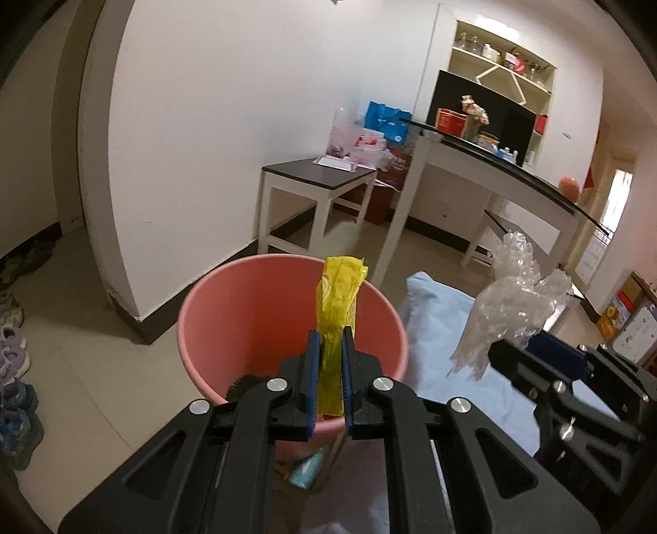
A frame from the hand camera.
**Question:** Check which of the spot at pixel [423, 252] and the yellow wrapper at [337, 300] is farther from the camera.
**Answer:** spot at pixel [423, 252]

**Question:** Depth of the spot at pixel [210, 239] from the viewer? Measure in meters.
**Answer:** 0.826

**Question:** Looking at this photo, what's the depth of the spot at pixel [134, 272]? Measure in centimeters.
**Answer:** 54.2

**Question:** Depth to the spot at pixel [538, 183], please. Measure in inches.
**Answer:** 20.3

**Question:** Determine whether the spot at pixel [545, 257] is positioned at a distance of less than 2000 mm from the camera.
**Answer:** yes

